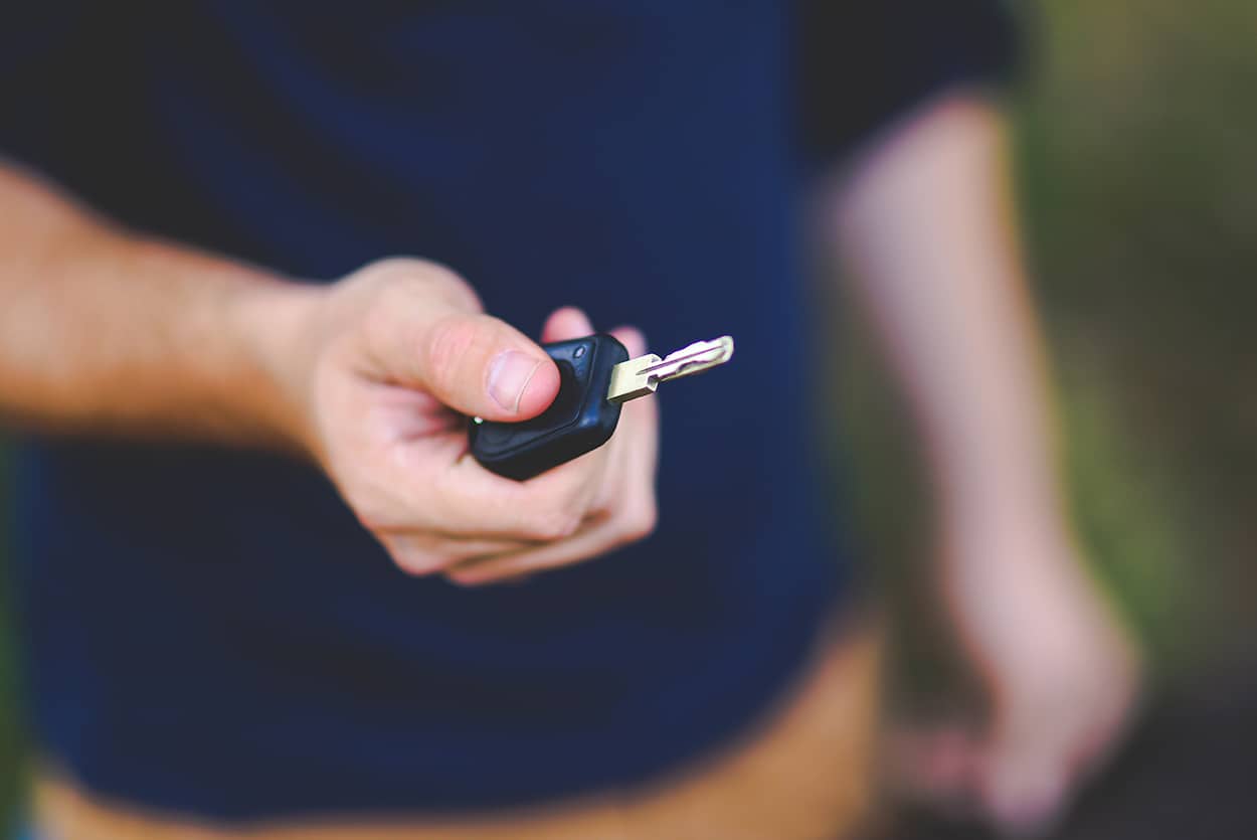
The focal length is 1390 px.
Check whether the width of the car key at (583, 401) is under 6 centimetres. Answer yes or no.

Yes.

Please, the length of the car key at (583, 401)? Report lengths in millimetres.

82 millimetres.

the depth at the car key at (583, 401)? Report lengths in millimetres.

408 millimetres.

